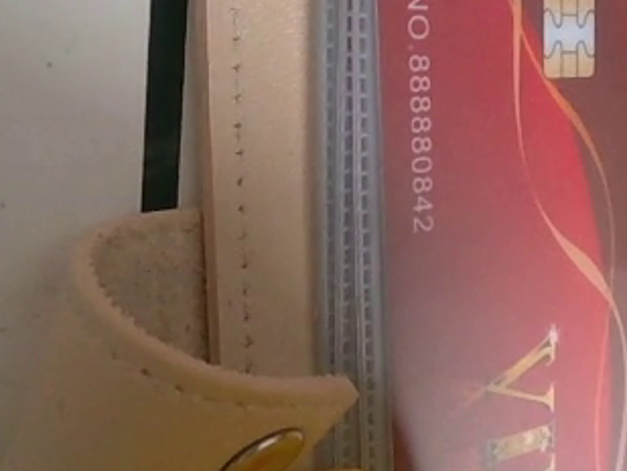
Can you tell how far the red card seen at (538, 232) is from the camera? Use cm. ~9.9cm
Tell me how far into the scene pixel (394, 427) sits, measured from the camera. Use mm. ~94mm
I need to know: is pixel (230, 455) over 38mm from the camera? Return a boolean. True
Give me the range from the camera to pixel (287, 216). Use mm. ~87mm
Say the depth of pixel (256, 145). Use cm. ~8.5cm
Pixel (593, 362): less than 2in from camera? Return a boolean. False
